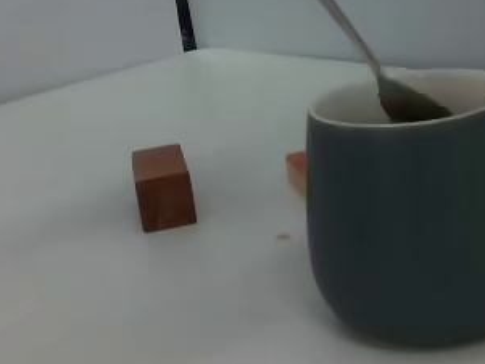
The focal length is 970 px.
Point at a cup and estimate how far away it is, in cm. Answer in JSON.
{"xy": [431, 215], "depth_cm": 34.6}
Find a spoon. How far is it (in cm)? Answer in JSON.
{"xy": [403, 102], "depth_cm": 40.9}
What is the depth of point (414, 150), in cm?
34.3
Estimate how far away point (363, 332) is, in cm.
37.1
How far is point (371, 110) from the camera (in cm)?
40.7
